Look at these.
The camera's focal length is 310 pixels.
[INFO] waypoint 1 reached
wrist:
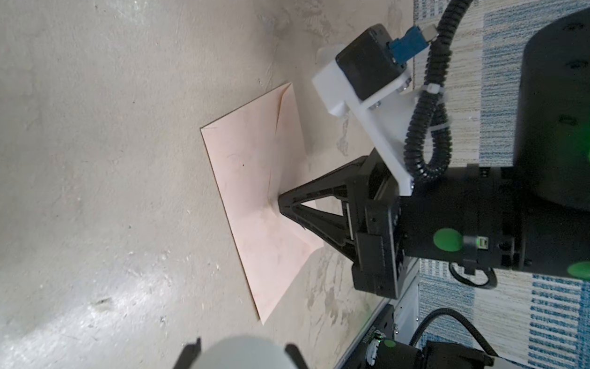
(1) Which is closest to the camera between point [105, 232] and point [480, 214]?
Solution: point [105, 232]
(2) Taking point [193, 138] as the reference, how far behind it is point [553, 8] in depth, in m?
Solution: 0.385
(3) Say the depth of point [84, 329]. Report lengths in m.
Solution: 0.142
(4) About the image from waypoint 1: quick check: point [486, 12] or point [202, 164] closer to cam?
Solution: point [202, 164]
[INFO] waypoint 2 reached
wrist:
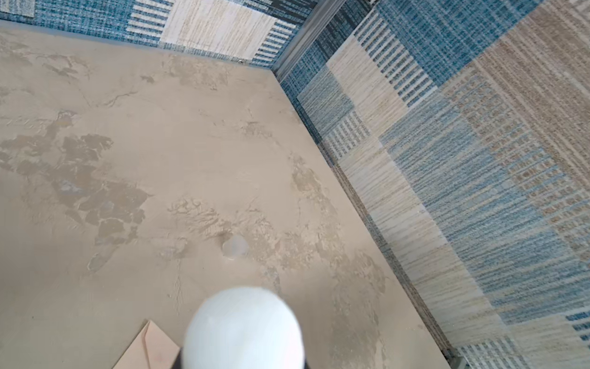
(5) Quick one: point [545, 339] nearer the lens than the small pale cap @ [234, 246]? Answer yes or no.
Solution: no
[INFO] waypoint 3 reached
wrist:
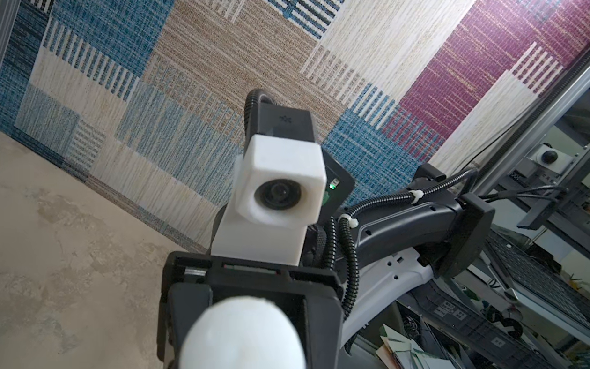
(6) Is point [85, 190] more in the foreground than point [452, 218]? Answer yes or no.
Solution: no
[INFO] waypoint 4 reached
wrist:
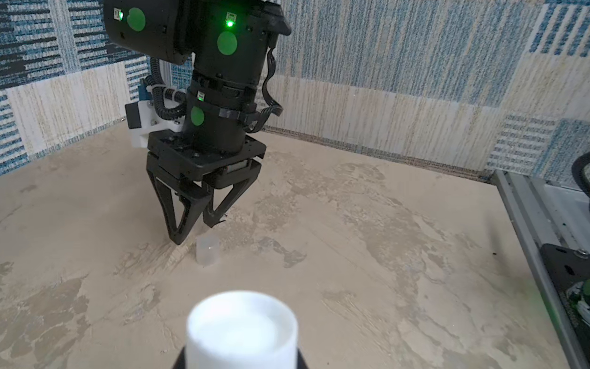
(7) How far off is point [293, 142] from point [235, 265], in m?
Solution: 0.344
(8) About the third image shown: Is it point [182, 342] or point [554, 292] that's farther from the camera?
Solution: point [554, 292]
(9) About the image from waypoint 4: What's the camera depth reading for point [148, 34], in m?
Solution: 0.224
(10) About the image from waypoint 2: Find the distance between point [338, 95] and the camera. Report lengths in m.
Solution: 0.784
